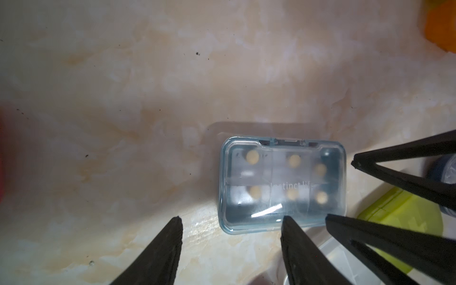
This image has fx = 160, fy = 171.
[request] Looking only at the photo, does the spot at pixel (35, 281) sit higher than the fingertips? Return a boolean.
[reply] False
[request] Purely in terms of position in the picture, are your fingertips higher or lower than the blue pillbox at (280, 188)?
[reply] Lower
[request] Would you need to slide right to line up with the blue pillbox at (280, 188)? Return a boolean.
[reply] True
